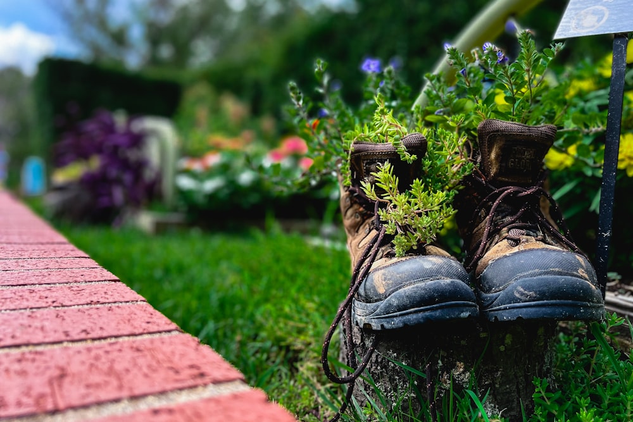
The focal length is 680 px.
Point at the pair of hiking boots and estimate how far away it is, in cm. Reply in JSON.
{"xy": [488, 233], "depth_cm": 70.9}
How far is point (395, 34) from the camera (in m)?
2.938
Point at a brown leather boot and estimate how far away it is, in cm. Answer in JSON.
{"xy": [521, 233], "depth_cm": 69.7}
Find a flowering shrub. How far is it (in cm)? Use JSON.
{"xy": [241, 176], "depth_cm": 236.3}
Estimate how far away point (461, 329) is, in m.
0.684
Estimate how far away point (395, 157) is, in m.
0.690
